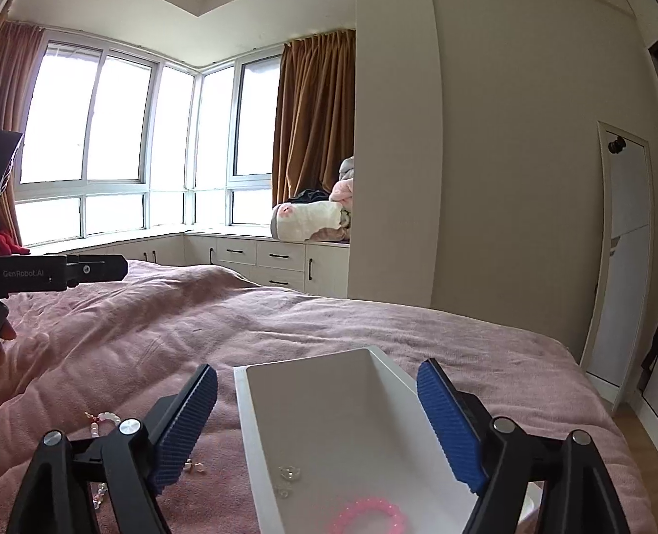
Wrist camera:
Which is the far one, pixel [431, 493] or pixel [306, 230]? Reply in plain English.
Pixel [306, 230] is deeper.
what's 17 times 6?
17 times 6 is 102.
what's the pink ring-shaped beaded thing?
It looks like a beaded bracelet.
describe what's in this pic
A two-jawed gripper with blue pads is over a bed with a pink cover, where a white box and some beaded jewelry sit, with big windows and brown curtains behind.
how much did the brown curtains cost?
Can't tell from the photo.
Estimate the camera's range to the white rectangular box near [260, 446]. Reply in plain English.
Looks like 198 millimeters.
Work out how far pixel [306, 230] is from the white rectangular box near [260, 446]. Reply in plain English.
Estimated: 1545 millimeters.
